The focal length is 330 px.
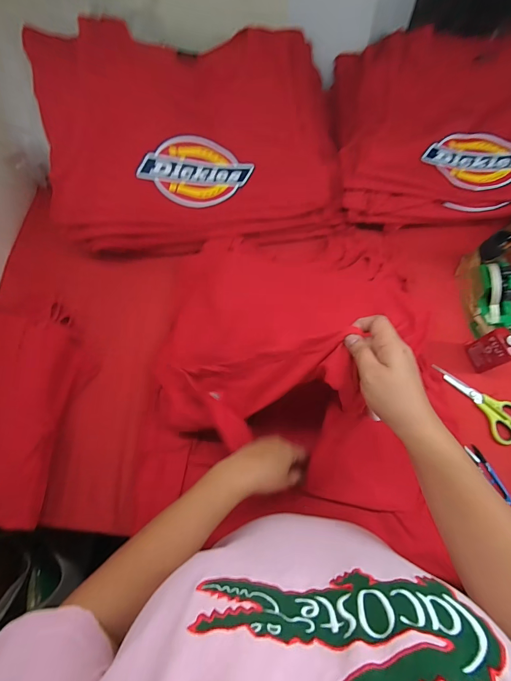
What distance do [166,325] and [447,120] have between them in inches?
28.03

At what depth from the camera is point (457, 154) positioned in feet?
2.305

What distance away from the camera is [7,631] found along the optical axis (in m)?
0.288

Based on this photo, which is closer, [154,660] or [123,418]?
[154,660]

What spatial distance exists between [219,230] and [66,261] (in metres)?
0.337

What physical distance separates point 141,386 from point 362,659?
1.740 feet

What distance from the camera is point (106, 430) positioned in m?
0.617

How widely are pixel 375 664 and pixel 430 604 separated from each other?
0.068m

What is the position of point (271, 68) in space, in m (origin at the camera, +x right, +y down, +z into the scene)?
(0.033, -0.548, 0.668)

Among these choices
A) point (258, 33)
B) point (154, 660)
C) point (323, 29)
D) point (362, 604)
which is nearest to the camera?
point (154, 660)

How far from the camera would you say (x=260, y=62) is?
667mm

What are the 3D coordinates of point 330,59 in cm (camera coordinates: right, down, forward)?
(17.8, -66.6, 78.6)

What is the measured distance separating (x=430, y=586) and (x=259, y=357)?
0.311m

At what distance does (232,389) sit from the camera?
0.533 m

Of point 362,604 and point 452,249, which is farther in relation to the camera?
point 452,249

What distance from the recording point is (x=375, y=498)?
55.5cm

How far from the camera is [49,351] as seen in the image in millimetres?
610

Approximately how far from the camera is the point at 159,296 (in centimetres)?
69.8

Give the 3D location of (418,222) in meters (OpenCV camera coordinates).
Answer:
(0.341, -0.248, 0.696)

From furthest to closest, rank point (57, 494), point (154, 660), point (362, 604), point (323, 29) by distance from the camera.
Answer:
point (323, 29)
point (57, 494)
point (362, 604)
point (154, 660)

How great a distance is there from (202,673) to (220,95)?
0.852m

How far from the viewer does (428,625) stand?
0.732 ft

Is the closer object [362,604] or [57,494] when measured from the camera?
[362,604]
